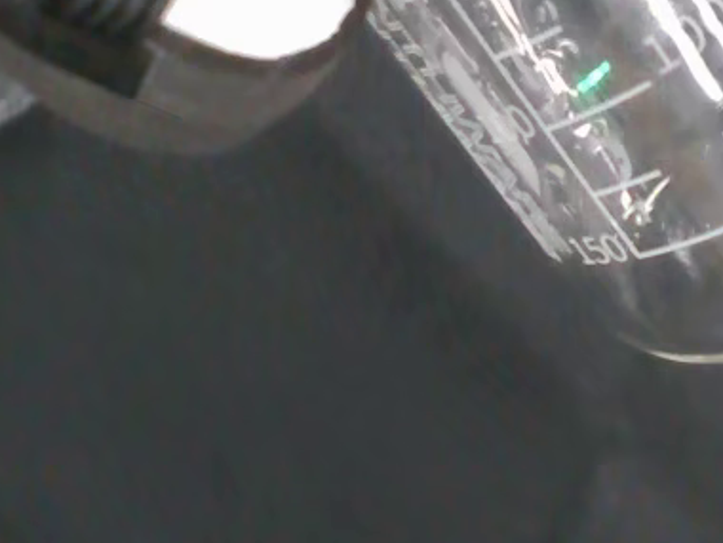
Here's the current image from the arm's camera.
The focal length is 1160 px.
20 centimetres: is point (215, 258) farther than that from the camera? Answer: yes
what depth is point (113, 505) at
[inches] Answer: 9.8 inches
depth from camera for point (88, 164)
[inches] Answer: 10.2 inches
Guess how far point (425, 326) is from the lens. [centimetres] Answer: 29.8 centimetres
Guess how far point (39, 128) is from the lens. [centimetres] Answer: 25.4 centimetres
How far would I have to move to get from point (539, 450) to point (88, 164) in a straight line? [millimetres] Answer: 139 millimetres
